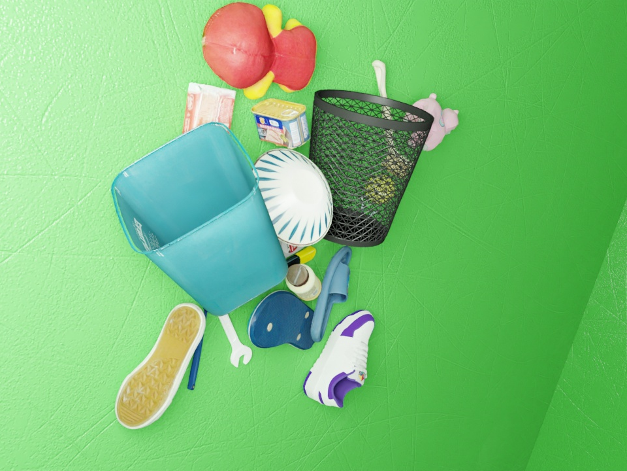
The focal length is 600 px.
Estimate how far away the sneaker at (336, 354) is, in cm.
137.3
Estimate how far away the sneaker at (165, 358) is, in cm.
102.6
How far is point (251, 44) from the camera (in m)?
0.891
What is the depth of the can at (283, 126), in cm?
101.0
